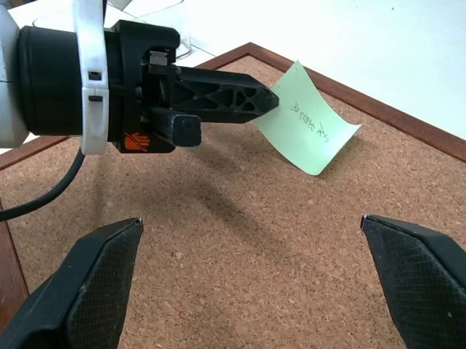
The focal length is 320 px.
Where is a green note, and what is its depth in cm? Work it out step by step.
Position in the image: (310, 121)
Opposite edges: (273, 90), (336, 154)
Size in the image = √((336 - 273)² + (154 - 90)²) = 90 px
Actual size ≈ 6.0 cm
Depth = focal length × actual size / size in the image = 320 × 6.0 / 90 = 21.3 cm
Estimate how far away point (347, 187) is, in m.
0.203
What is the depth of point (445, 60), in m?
0.306
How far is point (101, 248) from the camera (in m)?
0.072
